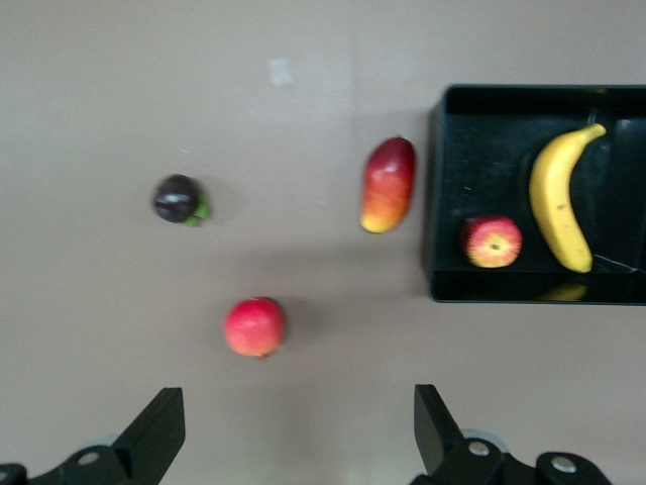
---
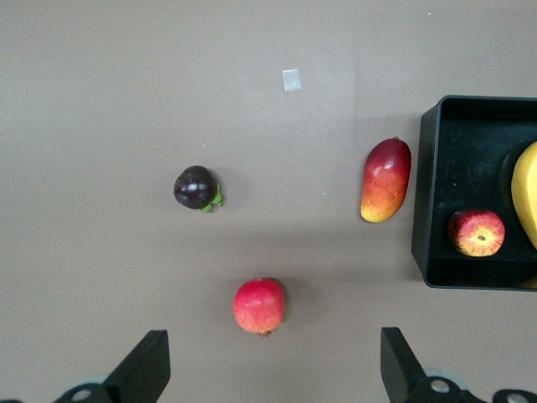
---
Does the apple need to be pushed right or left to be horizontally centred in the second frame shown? Left
